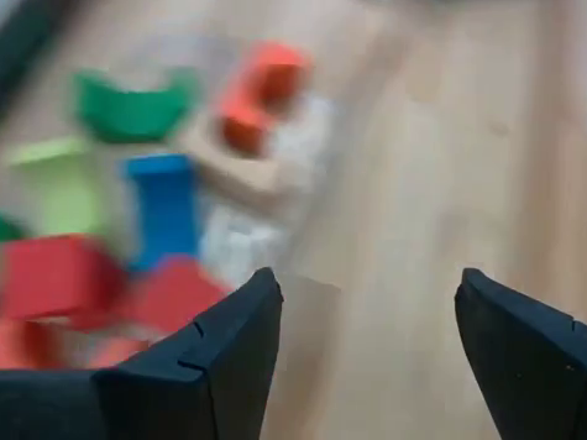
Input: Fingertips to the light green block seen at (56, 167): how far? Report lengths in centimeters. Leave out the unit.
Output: 17.3
